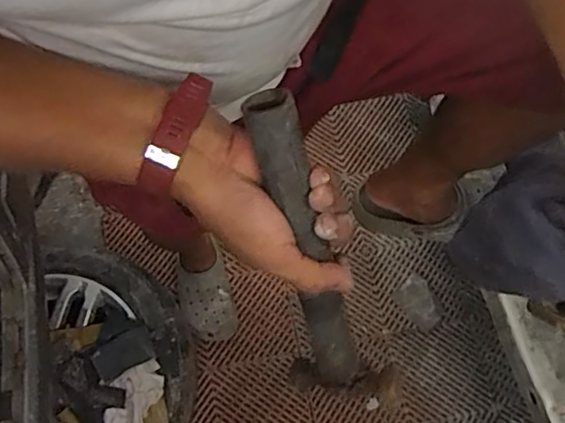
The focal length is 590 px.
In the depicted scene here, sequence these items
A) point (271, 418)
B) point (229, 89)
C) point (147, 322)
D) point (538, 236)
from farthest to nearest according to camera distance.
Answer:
point (271, 418) → point (147, 322) → point (229, 89) → point (538, 236)

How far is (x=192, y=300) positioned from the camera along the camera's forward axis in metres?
1.310

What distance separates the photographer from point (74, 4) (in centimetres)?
30.5

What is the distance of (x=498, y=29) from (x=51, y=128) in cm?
35.5

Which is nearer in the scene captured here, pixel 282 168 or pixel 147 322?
pixel 282 168

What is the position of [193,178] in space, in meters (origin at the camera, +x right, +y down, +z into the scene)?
(-0.057, -0.021, 0.373)

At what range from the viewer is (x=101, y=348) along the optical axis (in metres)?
1.121

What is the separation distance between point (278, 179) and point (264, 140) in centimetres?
3.0

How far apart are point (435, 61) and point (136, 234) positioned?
1.044 metres

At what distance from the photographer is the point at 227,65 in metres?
0.420

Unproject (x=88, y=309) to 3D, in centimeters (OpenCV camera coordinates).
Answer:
(-39.1, 19.8, 118.2)

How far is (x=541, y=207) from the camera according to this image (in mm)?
340

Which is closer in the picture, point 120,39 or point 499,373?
point 120,39

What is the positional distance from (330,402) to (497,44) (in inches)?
39.46

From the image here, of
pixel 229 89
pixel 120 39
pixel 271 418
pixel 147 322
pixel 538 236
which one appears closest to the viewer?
pixel 538 236

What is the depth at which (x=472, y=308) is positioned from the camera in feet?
4.502

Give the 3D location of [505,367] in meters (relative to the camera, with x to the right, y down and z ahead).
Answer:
(0.506, 0.356, 1.334)

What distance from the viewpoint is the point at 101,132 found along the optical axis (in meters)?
0.365

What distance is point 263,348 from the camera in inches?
52.63

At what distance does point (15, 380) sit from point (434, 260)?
101.4 centimetres

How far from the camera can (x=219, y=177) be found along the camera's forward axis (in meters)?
0.374

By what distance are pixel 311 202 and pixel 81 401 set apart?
0.875 meters

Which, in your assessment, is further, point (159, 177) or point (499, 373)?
point (499, 373)
